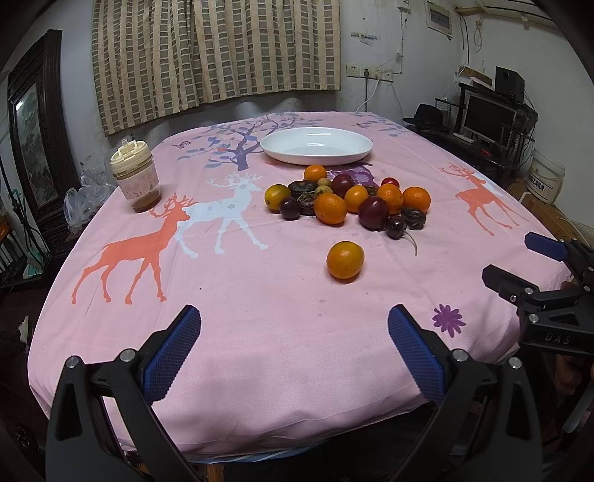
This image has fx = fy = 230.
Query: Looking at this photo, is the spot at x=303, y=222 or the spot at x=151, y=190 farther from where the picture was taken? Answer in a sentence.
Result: The spot at x=151, y=190 is deeper.
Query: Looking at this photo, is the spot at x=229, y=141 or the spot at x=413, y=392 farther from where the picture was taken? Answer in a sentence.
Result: The spot at x=229, y=141 is deeper.
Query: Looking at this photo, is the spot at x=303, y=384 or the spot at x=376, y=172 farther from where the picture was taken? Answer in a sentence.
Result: The spot at x=376, y=172 is deeper.
